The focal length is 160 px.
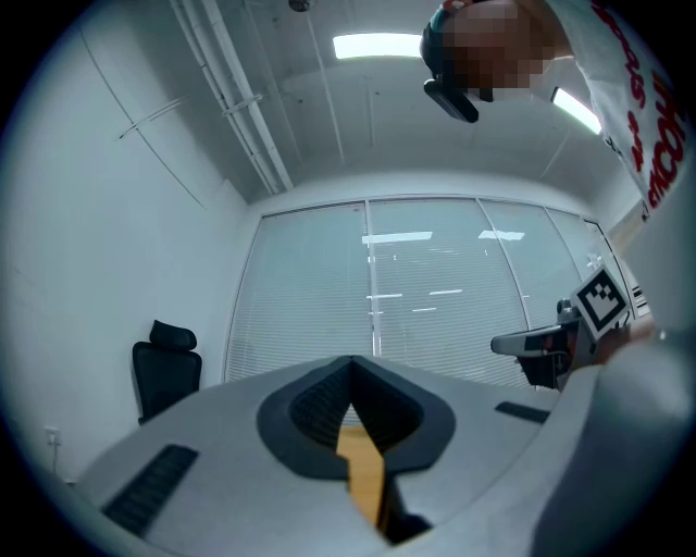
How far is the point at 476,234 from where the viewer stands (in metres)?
1.058

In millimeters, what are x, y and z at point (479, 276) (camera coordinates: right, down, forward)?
(879, -11, 933)

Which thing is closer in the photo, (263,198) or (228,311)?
(228,311)

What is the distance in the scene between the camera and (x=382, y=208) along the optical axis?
1296 mm

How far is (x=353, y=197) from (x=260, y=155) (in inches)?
38.47

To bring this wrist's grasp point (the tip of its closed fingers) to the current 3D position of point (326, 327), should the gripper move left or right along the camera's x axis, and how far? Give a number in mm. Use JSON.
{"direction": "left", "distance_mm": 139}

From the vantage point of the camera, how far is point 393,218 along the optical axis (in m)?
1.237

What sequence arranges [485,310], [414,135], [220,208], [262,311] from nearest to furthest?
[485,310] < [262,311] < [220,208] < [414,135]

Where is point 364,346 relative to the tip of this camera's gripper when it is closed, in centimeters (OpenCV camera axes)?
(8.7, 33.8, 78.8)

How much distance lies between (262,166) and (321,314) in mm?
1488

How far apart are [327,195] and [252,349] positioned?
1.437 m

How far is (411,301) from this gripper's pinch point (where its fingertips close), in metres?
0.932

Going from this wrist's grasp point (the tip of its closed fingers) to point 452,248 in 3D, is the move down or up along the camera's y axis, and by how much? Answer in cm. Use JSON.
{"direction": "up", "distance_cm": 26.7}

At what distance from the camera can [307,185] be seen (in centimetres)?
157.4

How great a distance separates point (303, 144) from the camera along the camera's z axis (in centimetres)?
176.8

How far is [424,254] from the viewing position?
42.05 inches

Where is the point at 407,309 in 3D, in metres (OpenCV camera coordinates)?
(0.354, 0.187, 0.944)

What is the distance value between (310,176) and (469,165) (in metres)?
1.844

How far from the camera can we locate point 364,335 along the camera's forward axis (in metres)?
0.922

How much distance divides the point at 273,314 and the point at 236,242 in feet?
2.907

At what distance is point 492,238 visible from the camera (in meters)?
1.023

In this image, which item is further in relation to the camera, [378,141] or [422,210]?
[378,141]

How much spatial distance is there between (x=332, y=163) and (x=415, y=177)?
0.973 m

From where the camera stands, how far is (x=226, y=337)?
999 millimetres

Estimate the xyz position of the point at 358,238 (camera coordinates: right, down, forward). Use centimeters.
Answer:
(7.5, -29.9, 120.9)

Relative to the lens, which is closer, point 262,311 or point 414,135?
point 262,311

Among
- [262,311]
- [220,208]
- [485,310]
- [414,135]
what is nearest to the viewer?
[485,310]
